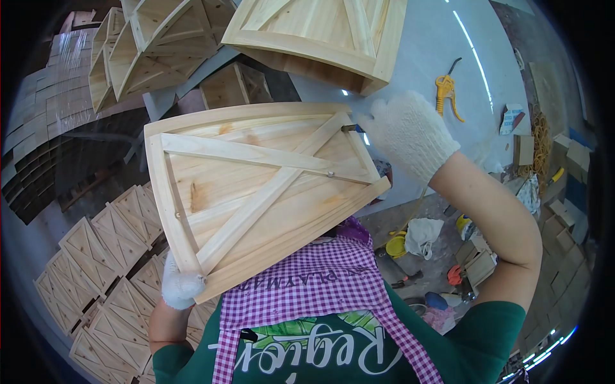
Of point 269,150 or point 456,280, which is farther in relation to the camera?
point 456,280

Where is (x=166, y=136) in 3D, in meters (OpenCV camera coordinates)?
(-0.177, -0.078, 0.204)

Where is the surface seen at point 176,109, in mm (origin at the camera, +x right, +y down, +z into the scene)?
(-1014, -707, 1242)

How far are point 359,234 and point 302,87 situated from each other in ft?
1.29

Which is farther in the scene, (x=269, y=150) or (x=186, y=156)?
(x=269, y=150)

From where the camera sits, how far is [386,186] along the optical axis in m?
0.36

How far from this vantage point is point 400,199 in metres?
0.51

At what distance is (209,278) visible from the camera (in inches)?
7.43

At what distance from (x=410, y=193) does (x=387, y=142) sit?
358 mm

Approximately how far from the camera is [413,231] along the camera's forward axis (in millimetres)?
546

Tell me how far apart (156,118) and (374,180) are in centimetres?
116.1

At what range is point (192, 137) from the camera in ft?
0.73

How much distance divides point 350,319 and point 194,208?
0.22 m

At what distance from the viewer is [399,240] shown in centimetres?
57.7

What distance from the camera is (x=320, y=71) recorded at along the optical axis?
38.9 centimetres

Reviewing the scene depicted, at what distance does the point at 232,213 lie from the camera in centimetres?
22.7

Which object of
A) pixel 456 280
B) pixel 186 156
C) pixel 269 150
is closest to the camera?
pixel 186 156

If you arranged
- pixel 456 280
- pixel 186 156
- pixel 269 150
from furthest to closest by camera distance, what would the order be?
pixel 456 280
pixel 269 150
pixel 186 156

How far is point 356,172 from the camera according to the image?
13.30 inches

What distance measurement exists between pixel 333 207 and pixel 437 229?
1.553ft

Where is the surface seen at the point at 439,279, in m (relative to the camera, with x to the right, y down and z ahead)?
(0.584, 0.354, 0.629)

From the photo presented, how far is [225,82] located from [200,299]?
1.03 m
